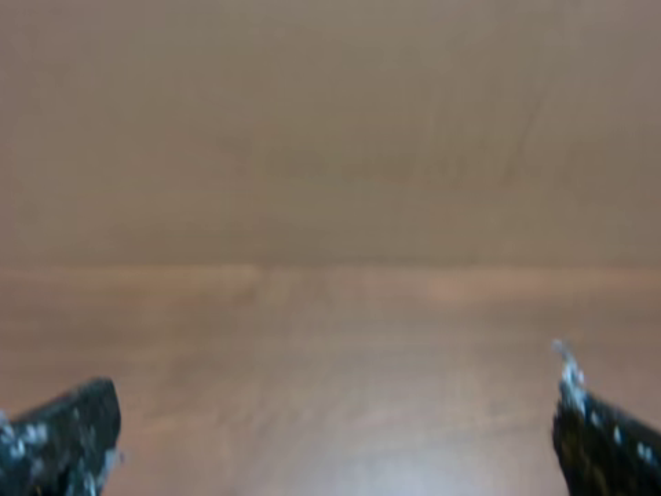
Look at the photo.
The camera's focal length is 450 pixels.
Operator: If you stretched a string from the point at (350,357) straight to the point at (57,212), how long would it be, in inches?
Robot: Roughly 18.8 in in a straight line.
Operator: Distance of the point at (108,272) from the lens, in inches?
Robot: About 28.2 in from the camera.
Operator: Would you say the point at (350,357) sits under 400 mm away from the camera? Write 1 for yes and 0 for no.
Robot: 0
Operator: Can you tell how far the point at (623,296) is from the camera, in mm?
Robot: I'd estimate 720 mm.
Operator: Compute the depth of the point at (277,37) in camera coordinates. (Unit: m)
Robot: It's roughly 0.489 m from the lens.
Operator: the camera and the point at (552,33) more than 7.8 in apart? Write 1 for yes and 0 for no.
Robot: 1
